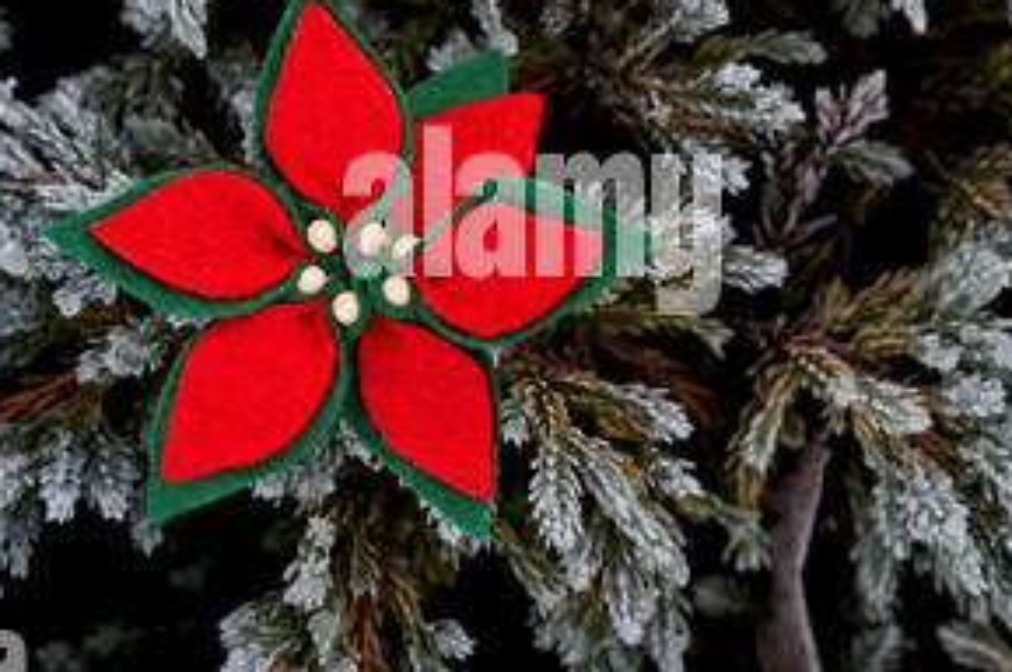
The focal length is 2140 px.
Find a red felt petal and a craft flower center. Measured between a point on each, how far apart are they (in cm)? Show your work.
Red felt petal: at (330, 117), depth ≈ 35.7 cm
Craft flower center: at (358, 267), depth ≈ 35.4 cm
Difference across the image ≈ 2.6 cm
Depth difference = 35.7 - 35.4 = 0.3 cm
Straight-line distance = √(difference across the image² + depth difference²) = √(2.6² + 0.3²) = 2.6 cm
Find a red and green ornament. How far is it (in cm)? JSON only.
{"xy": [355, 267], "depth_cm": 35.5}
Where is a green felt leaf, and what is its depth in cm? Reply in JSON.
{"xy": [555, 208], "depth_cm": 34.0}
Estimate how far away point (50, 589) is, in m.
0.466
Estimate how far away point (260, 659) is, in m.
0.381
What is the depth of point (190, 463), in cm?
34.9
